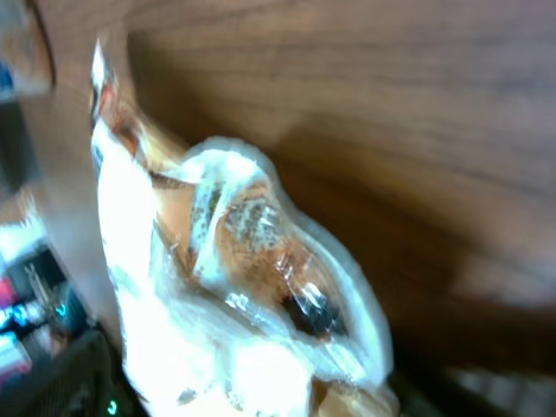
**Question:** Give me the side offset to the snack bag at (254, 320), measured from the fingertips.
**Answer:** 4 millimeters to the right

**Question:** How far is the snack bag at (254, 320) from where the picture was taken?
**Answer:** approx. 91 millimeters

